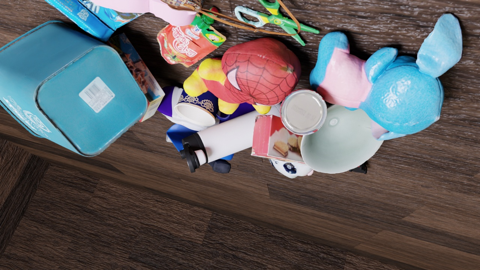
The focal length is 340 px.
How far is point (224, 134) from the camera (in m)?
0.641
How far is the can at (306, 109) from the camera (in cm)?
54.1
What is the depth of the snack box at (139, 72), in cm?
70.9
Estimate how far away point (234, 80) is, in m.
0.524
